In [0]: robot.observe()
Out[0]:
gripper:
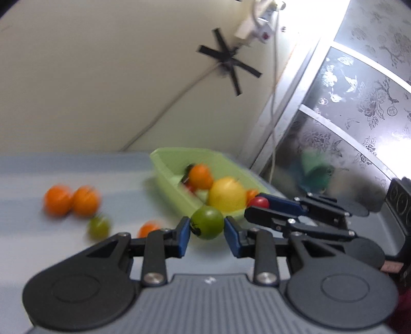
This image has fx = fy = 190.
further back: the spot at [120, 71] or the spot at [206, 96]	spot at [206, 96]
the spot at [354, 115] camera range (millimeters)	436
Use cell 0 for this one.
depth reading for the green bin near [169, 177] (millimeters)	256
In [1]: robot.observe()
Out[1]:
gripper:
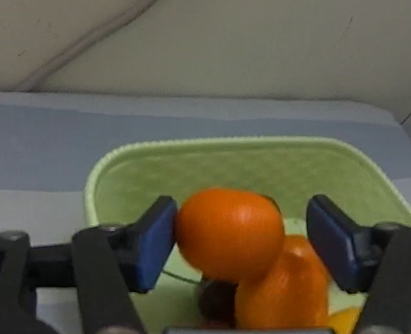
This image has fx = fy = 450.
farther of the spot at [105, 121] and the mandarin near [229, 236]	spot at [105, 121]
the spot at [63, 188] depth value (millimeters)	227
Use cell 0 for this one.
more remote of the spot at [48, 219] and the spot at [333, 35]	spot at [333, 35]
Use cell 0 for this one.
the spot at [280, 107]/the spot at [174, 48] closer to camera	spot at [174, 48]
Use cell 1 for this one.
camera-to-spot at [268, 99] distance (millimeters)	320
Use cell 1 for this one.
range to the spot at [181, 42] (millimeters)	242
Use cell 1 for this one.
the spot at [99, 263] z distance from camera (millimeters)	89
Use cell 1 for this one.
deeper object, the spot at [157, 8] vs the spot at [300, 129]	spot at [300, 129]
